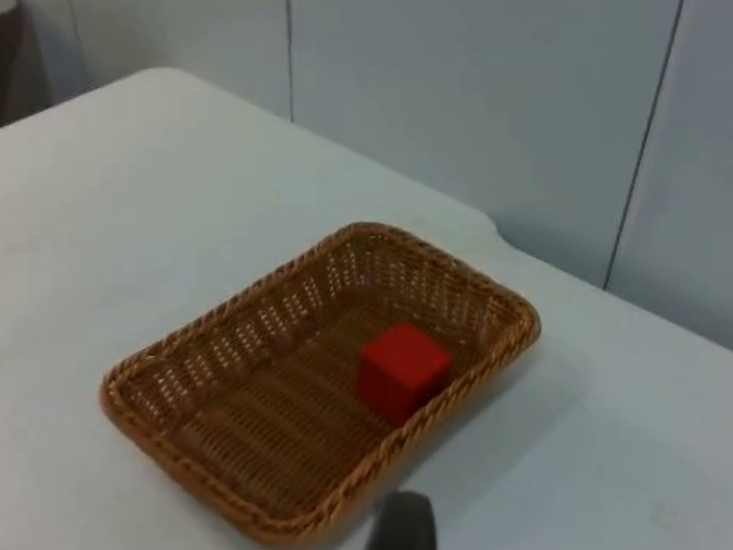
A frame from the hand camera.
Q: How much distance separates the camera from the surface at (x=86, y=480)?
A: 61.9cm
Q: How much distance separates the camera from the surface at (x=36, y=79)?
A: 133.9cm
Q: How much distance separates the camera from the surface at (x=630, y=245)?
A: 81.1cm
